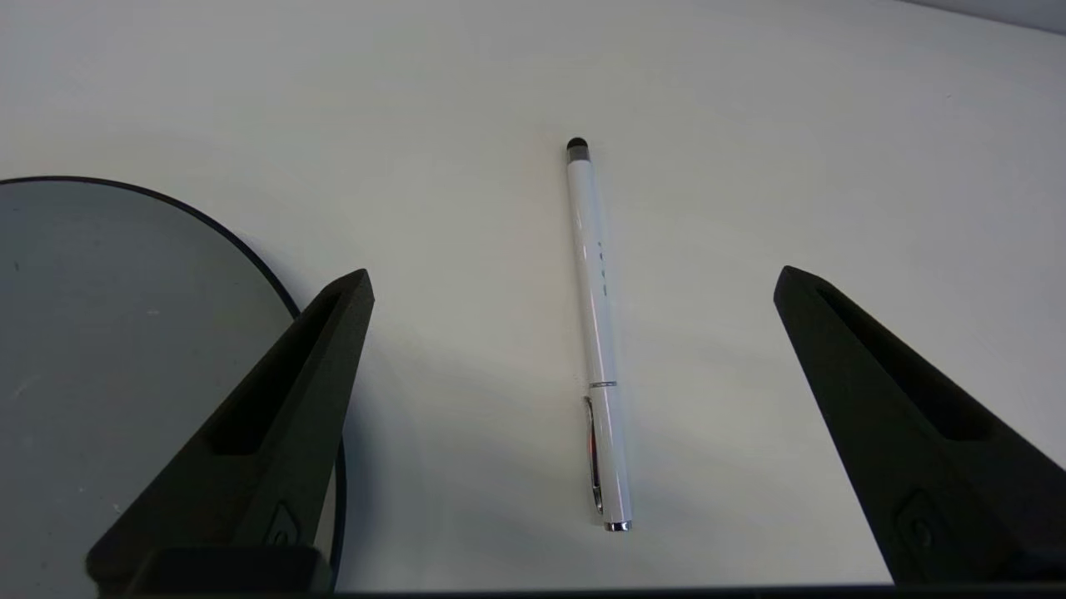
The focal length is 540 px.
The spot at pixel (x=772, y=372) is 0 millimetres above the work surface.
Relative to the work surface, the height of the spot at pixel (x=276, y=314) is 22 millimetres.
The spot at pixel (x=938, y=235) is 0 millimetres above the work surface.
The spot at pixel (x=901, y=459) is 115 millimetres above the work surface.
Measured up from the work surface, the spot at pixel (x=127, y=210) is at 24 millimetres.
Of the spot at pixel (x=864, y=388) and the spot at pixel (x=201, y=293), the spot at pixel (x=864, y=388) is higher.
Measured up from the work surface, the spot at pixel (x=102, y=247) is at 17 millimetres.
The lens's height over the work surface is 199 millimetres.
